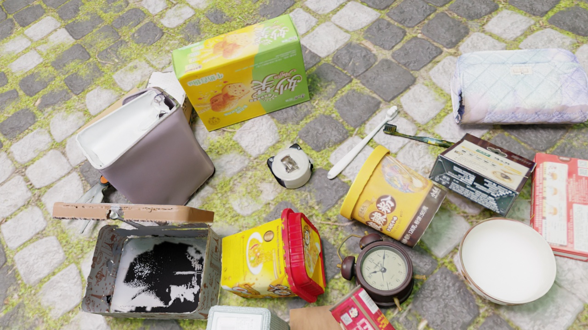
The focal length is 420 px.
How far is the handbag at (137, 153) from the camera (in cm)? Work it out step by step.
Edge pixels: (123, 98), (183, 205)
True size ≈ 19.2 cm
Apparent size = sqrt((183 - 123)^2 + (205 - 98)^2) = 123 px
Depth = focal length * true size / apparent size = 420 * 19.2 / 123 = 65.6 cm
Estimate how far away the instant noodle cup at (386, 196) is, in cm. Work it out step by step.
Edge pixels: (355, 177), (430, 222)
True size ≈ 12.7 cm
Apparent size = sqrt((430 - 355)^2 + (222 - 177)^2) = 87 px
Depth = focal length * true size / apparent size = 420 * 12.7 / 87 = 61.3 cm
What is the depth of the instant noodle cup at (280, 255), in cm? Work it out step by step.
Edge pixels: (222, 255), (323, 255)
True size ≈ 14.3 cm
Apparent size = 323 - 222 = 101 px
Depth = focal length * true size / apparent size = 420 * 14.3 / 101 = 59.5 cm
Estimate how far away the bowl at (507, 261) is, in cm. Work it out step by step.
Edge pixels: (459, 261), (555, 261)
True size ≈ 12.7 cm
Apparent size = 555 - 459 = 96 px
Depth = focal length * true size / apparent size = 420 * 12.7 / 96 = 55.6 cm
